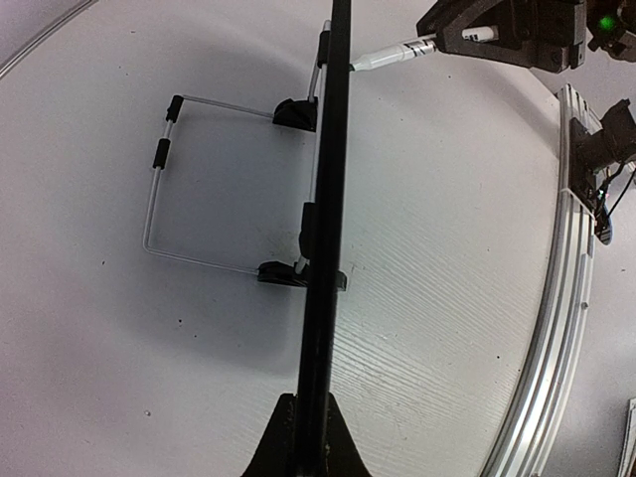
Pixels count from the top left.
To touch the black bar at column 314, row 377 and then the marker at column 418, row 47, should the gripper travel to the left or right?
a. left
b. right
b
Suppose the marker at column 418, row 47 gets carried past the black bar at column 314, row 377 to its far side. Would it go right or left across the image?
a. right
b. left
b
Rebuilding this photo as paper cutout layers, should the marker at column 418, row 47 be placed in front of the black bar at column 314, row 377?
a. no
b. yes
a
Relative to the black bar at column 314, row 377, does the marker at column 418, row 47 belong to the background or the foreground of the shot?
a. the background
b. the foreground
a
